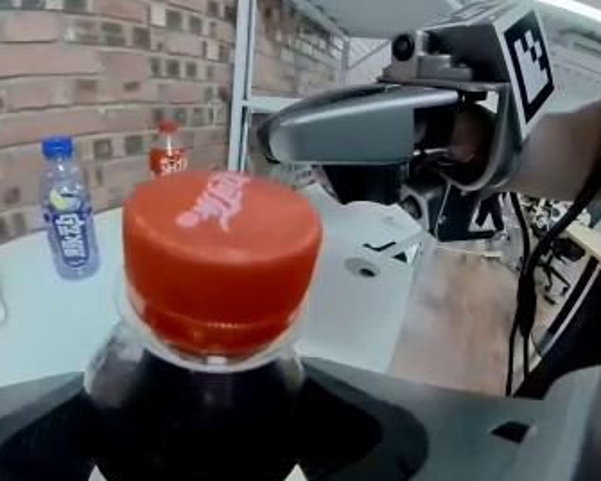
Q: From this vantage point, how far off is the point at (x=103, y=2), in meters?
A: 0.320 m
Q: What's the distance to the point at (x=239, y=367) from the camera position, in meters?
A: 0.065 m
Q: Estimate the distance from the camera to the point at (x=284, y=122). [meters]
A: 0.131 m
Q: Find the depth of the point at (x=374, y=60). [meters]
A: 1.359 m
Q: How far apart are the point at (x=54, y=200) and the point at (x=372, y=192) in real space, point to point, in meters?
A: 0.348 m
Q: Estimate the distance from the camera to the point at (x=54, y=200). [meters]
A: 0.236 m
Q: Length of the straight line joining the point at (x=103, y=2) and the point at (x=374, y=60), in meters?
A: 1.380 m
